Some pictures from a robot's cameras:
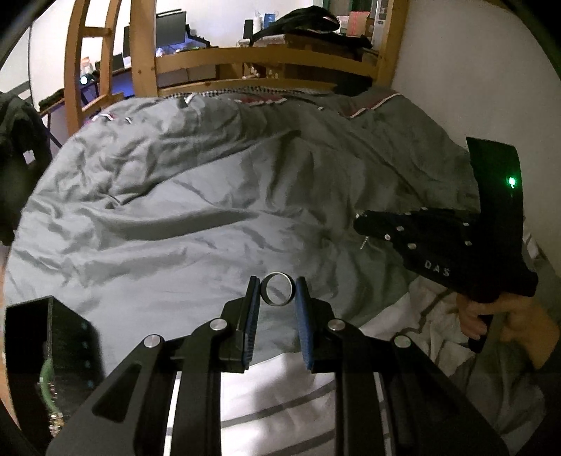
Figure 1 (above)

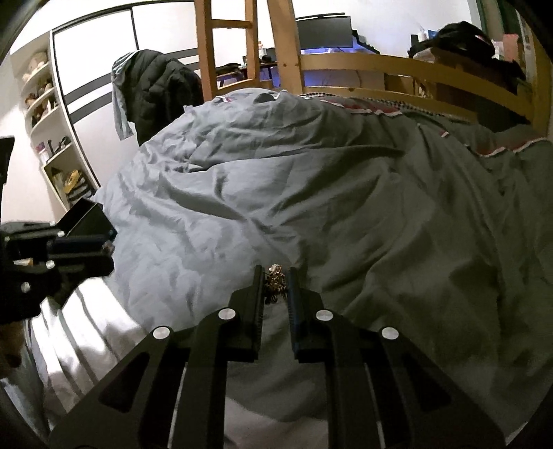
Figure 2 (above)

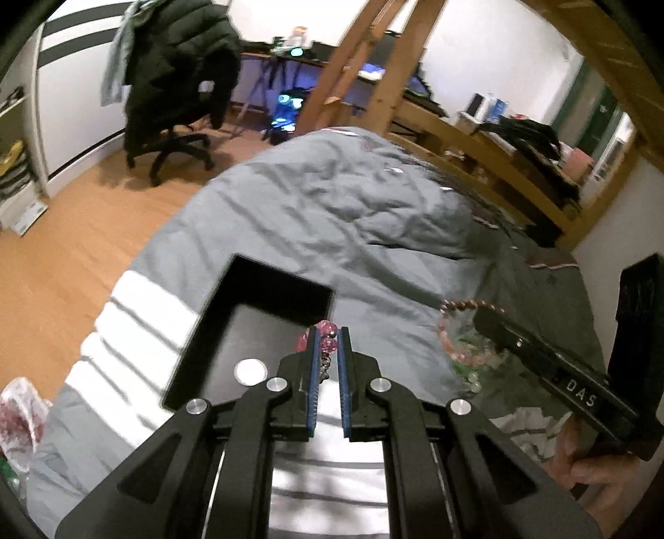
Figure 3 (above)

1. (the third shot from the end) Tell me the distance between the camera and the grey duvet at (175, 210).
~23.4 cm
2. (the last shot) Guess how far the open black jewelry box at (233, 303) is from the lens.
~29.4 cm
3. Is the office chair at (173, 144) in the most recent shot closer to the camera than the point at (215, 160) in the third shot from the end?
no
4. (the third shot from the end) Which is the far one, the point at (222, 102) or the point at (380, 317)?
the point at (222, 102)
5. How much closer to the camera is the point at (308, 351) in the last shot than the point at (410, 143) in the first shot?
33.8 cm
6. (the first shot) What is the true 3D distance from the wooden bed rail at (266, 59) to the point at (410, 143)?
~63.4 cm
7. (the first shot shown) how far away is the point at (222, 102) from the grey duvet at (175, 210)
~23.4 cm
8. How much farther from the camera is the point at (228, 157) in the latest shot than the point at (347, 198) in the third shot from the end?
113.7 cm
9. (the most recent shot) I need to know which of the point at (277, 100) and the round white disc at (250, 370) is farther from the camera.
the point at (277, 100)
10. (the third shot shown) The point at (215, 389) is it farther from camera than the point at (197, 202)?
no
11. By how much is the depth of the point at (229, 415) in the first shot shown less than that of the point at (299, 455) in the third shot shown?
8.7 cm
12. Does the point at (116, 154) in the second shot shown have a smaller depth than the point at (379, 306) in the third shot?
no
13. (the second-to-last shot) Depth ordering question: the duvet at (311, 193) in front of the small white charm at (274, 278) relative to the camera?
no
